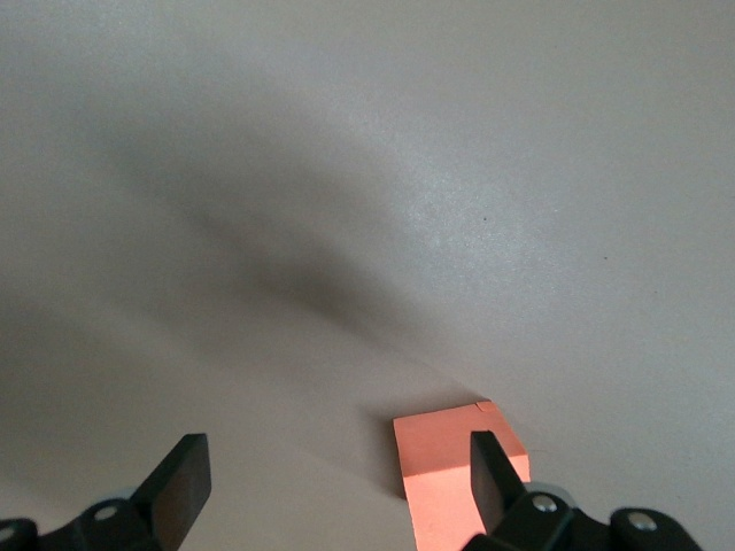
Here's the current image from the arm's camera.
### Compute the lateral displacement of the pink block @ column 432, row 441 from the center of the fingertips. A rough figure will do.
45 millimeters to the right, approximately.

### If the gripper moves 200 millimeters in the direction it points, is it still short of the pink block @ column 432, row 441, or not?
no

